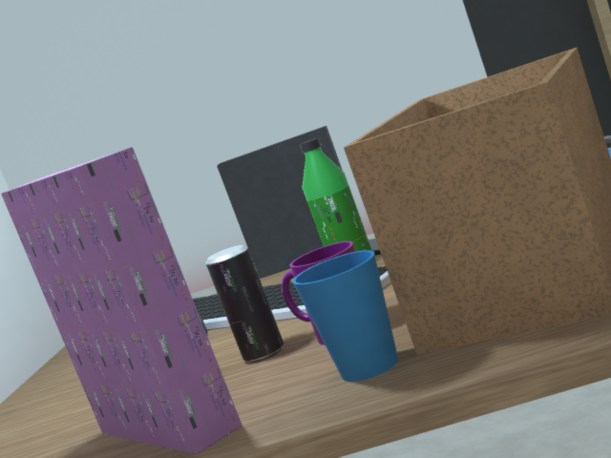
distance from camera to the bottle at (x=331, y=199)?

1341 millimeters.

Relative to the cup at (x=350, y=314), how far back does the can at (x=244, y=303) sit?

195 millimeters.

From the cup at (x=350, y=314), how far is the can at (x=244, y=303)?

226 millimeters.

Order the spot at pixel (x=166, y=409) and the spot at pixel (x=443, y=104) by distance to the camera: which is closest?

The spot at pixel (x=166, y=409).

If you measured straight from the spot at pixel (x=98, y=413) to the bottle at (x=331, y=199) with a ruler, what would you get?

486 millimeters.

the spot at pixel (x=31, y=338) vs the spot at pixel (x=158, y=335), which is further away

The spot at pixel (x=31, y=338).

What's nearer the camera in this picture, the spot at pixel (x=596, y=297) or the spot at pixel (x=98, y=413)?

The spot at pixel (x=596, y=297).

